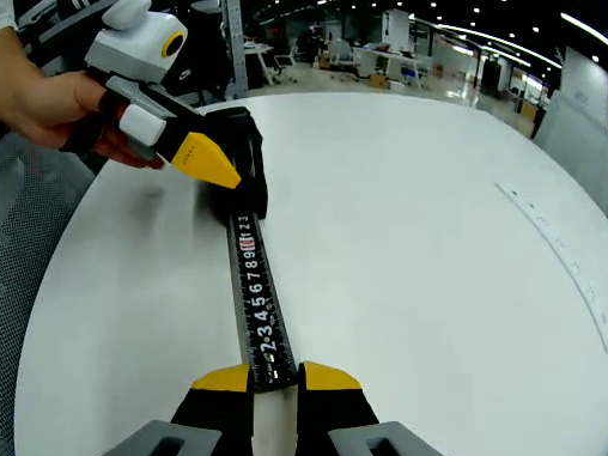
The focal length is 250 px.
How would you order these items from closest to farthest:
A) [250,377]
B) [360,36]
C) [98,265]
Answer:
[250,377], [98,265], [360,36]

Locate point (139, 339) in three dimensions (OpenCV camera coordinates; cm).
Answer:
(-10.6, 7.3, 12.8)

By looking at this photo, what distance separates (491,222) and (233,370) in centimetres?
26.6

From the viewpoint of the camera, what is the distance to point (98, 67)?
0.358 ft

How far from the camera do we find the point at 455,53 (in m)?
3.850

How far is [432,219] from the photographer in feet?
0.709

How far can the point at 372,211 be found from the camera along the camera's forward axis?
0.757 feet

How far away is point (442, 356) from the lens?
0.414 ft

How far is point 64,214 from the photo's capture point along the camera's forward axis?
232 mm

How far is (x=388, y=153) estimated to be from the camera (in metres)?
0.321

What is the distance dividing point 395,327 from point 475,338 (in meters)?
0.063

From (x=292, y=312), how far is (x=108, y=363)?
0.428 feet

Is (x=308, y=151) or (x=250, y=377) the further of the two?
(x=308, y=151)

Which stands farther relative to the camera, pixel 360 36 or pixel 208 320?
pixel 360 36

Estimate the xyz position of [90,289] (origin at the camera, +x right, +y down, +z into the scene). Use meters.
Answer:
(-0.180, 0.051, 0.154)

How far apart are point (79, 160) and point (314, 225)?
1.268 feet

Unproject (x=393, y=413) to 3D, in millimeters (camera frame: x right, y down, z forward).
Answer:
(51, 99, 104)

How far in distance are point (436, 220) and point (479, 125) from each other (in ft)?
1.598

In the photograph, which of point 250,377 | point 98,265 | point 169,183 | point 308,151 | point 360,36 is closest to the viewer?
point 250,377

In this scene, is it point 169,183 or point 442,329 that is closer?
point 442,329

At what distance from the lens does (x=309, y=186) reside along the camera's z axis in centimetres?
26.6

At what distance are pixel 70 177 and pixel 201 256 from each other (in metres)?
0.294

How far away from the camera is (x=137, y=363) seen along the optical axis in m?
0.115
